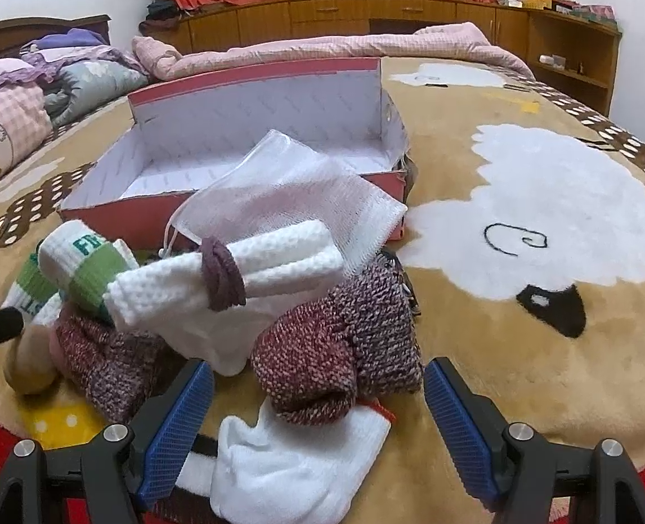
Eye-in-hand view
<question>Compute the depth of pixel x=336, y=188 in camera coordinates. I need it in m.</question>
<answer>0.185</answer>
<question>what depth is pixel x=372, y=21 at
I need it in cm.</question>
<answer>193.8</answer>
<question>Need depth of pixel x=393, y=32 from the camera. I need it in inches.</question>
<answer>77.7</answer>
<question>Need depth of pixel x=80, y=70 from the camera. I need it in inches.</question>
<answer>33.1</answer>
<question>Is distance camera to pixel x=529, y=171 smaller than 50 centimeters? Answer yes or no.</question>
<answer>yes</answer>
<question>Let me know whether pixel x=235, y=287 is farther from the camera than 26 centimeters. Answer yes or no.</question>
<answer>no</answer>
